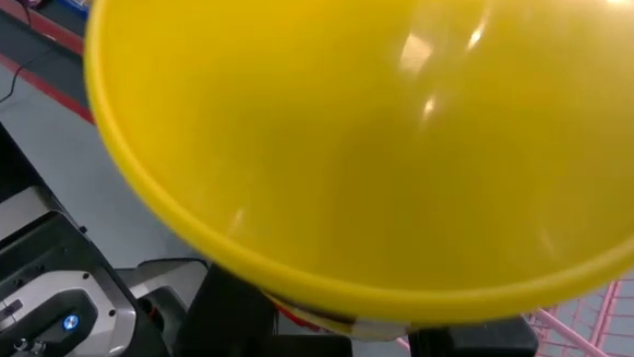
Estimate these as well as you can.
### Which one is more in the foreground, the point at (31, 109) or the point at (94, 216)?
point at (94, 216)

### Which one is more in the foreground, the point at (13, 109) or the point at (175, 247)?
point at (175, 247)

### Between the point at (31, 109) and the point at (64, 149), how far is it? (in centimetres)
25

